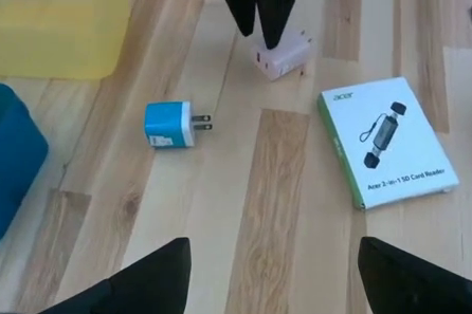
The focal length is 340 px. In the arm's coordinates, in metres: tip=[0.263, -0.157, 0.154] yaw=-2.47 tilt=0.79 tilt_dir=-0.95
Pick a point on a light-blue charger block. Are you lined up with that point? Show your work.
Light-blue charger block: at (168, 125)
Going straight down, the gripper lands at: (251, 311)
Gap right in the image: about -0.071 m
Gap up in the image: about 0.146 m
Image right, in the arm's axes = (cos(yaw), sin(yaw)) = (cos(-2.47), sin(-2.47)) = (-0.783, -0.622)
Image up, in the arm's axes = (-sin(yaw), cos(yaw)) = (0.622, -0.783)
Move = gap right * image right + gap up * image up = -0.071 * (-0.783, -0.622) + 0.146 * (0.622, -0.783) = (0.146, -0.070) m
Goal = tip + move = (0.263, -0.157) + (0.146, -0.070) = (0.409, -0.227) m
Distance to move = sqrt(0.146^2 + (-0.070)^2) = 0.162 m
Lined up (within 0.02 m)? 0.162 >= 0.02, so no
